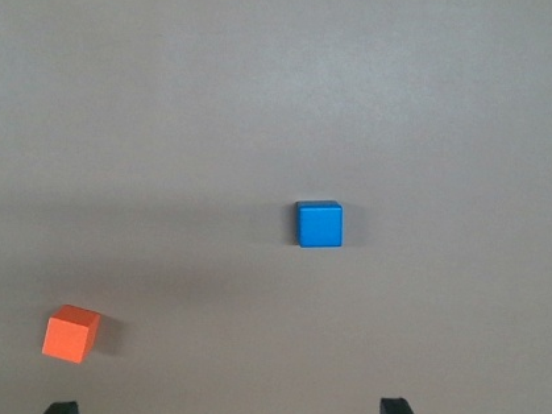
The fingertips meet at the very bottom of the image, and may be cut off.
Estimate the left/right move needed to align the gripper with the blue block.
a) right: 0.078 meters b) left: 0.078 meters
a
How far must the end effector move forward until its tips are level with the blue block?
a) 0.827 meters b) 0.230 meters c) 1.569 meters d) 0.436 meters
d
